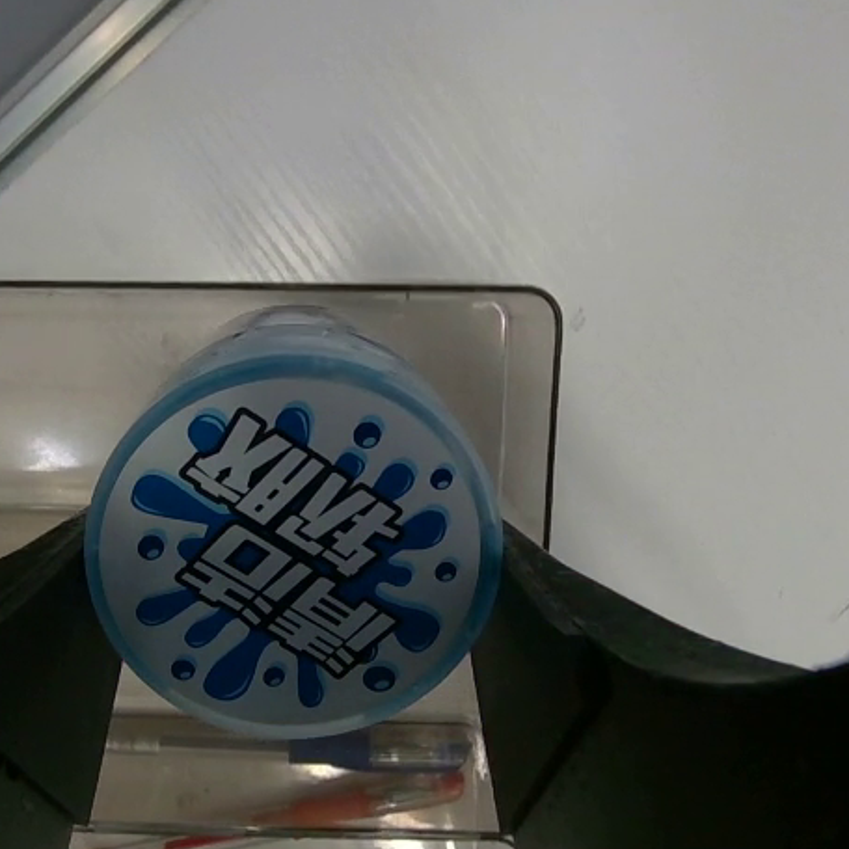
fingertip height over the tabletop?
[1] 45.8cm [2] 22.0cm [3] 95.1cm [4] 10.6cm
4

